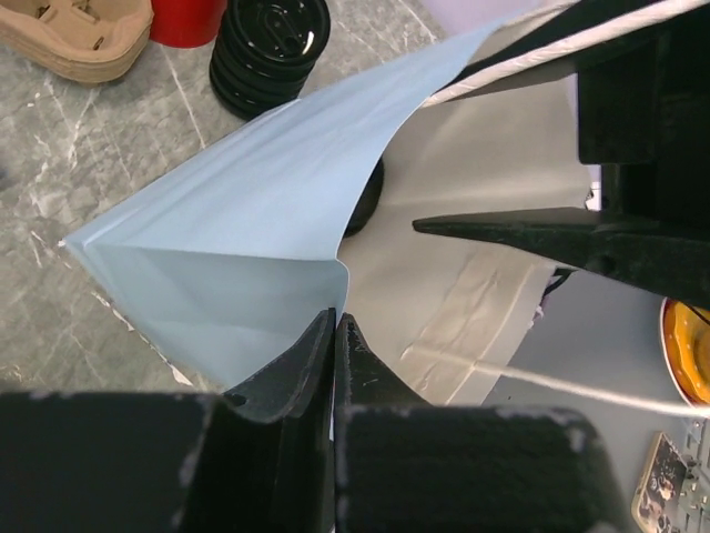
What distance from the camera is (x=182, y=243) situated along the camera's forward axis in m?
0.161

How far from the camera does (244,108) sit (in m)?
0.422

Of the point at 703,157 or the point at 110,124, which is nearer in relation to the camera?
the point at 703,157

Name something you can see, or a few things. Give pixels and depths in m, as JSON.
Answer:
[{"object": "white paper bag", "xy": [244, 211], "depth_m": 0.153}]

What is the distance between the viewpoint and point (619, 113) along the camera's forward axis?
0.162 metres

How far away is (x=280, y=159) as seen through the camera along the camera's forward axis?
162 millimetres

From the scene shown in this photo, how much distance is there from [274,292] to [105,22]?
36.6cm

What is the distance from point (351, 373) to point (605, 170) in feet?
0.523

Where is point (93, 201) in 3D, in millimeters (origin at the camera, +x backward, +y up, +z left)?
(-358, 56, 216)

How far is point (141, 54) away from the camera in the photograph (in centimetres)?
41.1

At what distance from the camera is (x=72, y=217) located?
0.347 meters

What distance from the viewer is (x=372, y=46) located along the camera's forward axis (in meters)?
0.569

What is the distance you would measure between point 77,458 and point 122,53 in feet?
1.280

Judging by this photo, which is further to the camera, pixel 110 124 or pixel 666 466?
pixel 666 466

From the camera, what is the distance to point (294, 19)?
388 millimetres

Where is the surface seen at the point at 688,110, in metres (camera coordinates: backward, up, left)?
(-0.135, 0.050, -0.105)

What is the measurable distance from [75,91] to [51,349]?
221mm

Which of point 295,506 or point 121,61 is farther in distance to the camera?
point 121,61
